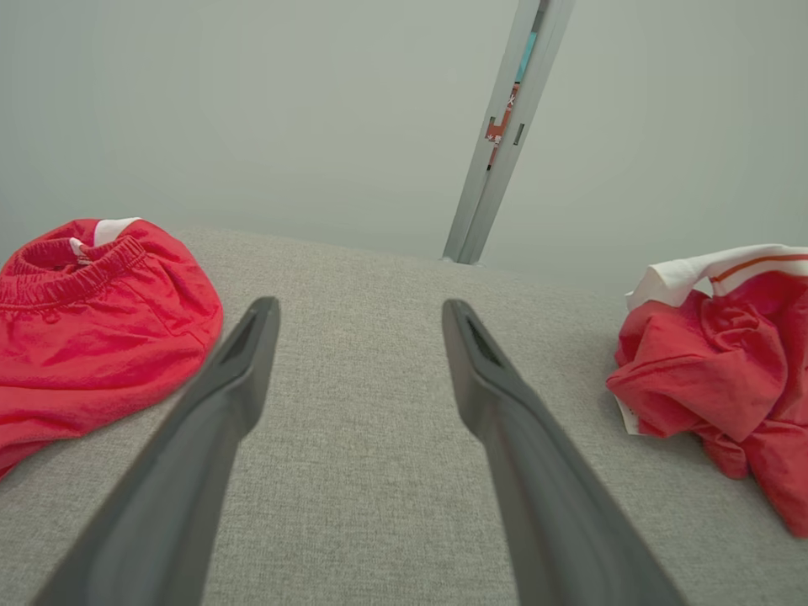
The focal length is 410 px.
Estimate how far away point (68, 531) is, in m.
0.176
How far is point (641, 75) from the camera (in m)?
0.633
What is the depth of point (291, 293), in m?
0.353
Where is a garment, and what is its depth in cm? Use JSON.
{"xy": [735, 378], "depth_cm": 22.3}
